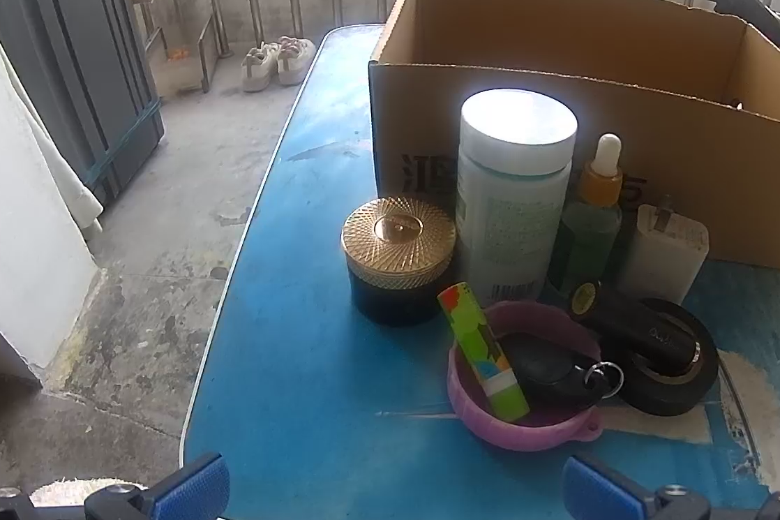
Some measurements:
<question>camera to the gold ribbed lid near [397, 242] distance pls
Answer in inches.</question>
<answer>Its depth is about 9.4 inches.</answer>
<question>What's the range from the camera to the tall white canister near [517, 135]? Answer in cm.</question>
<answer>Roughly 18.9 centimetres.</answer>
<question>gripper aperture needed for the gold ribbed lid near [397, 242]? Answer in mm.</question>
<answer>Looks like 53 millimetres.</answer>
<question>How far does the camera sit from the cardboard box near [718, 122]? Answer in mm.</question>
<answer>I'd estimate 205 millimetres.</answer>
